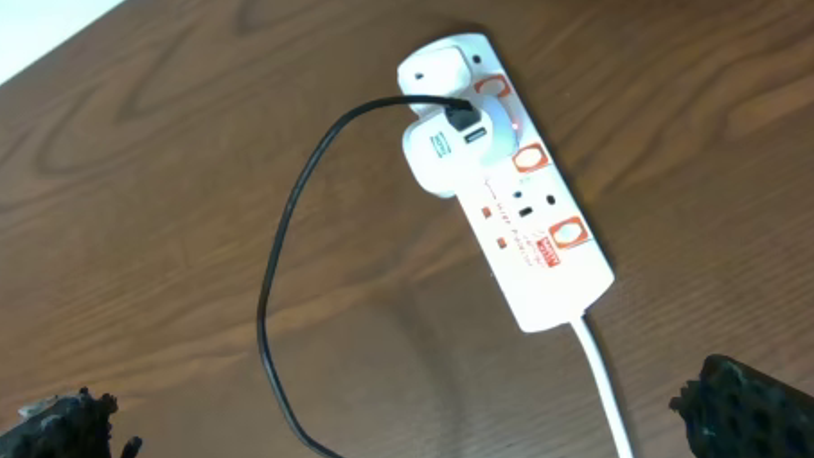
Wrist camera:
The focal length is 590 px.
The white adapter seen at x=484, y=162 lies ahead of the gripper tips, along the gripper axis, by 0.266 m.
Relative to the end effector, the white adapter seen at x=484, y=162 falls on the right.
